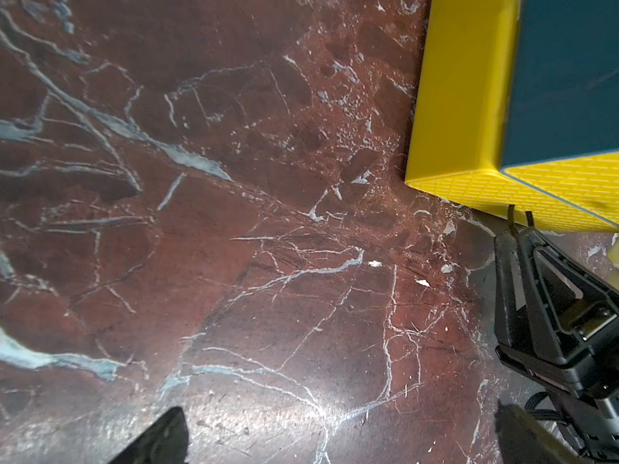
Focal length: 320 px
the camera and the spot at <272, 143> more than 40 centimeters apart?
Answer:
no
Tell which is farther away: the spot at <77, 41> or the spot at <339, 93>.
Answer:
the spot at <339, 93>
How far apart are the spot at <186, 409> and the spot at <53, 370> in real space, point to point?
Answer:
approx. 6.2 centimeters
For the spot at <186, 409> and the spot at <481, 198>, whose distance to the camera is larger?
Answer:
the spot at <481, 198>
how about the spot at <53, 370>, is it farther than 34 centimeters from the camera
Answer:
no
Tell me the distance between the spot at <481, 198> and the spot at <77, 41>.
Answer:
approx. 23.9 centimeters
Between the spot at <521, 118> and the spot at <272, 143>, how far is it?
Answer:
approx. 13.3 centimeters
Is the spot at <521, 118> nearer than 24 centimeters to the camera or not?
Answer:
yes
